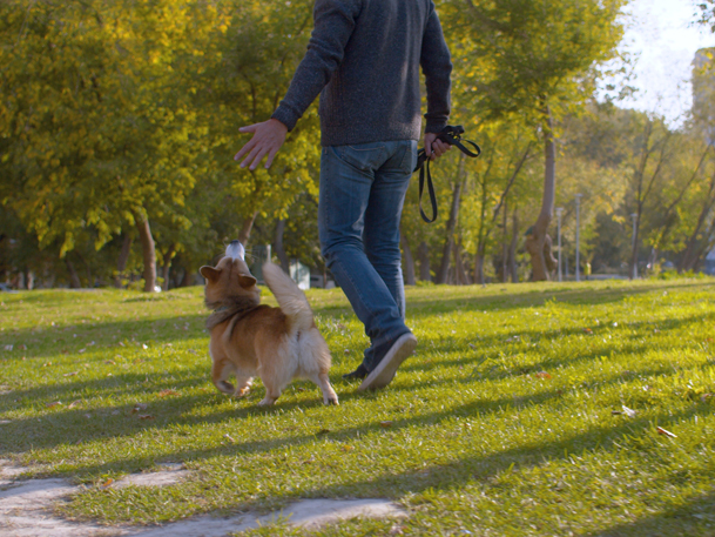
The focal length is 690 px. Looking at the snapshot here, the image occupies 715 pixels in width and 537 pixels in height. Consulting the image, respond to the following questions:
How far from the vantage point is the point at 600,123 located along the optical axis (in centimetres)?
3083

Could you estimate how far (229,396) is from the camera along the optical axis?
4586 mm

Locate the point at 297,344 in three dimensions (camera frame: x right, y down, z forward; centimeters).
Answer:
(-34, 44, 398)

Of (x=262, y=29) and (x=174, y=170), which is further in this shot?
(x=174, y=170)

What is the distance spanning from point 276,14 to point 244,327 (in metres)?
16.0

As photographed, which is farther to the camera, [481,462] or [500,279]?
[500,279]

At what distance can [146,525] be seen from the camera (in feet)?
7.55

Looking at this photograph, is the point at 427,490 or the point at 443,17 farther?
the point at 443,17

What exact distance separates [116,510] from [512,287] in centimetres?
1549

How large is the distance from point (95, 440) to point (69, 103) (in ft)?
66.4

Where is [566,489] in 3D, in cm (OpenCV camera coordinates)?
(71, 75, 231)

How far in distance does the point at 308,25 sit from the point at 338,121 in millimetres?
16265

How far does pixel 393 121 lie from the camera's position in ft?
13.4

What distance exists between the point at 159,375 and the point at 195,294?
1654 centimetres

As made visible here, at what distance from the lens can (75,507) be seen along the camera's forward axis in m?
2.52

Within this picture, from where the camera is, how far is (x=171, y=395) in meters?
4.73

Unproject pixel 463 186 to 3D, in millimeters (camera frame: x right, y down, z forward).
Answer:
(5939, -4615, 38441)

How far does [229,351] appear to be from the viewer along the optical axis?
174 inches

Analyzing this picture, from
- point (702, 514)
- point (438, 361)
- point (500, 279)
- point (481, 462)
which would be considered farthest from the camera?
point (500, 279)

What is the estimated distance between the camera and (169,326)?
10163mm

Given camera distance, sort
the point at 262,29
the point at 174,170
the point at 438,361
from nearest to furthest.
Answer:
the point at 438,361
the point at 262,29
the point at 174,170

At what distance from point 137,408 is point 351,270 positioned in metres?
1.62

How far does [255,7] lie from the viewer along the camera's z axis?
67.6 feet
